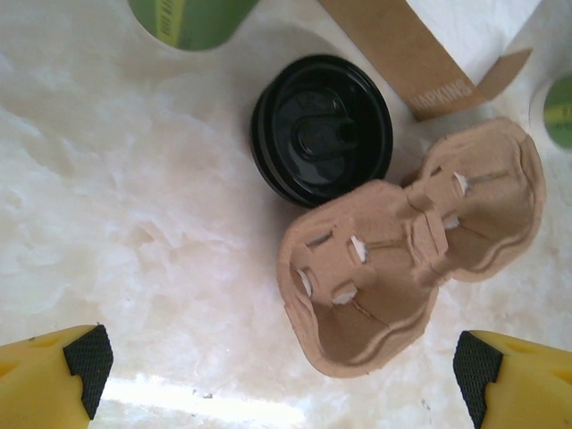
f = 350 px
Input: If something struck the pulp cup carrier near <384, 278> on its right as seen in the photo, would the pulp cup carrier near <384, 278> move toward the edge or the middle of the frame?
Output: the middle
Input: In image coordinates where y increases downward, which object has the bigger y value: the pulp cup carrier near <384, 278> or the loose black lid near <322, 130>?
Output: the pulp cup carrier
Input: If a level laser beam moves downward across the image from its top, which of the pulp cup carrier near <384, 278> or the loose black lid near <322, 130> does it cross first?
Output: the loose black lid
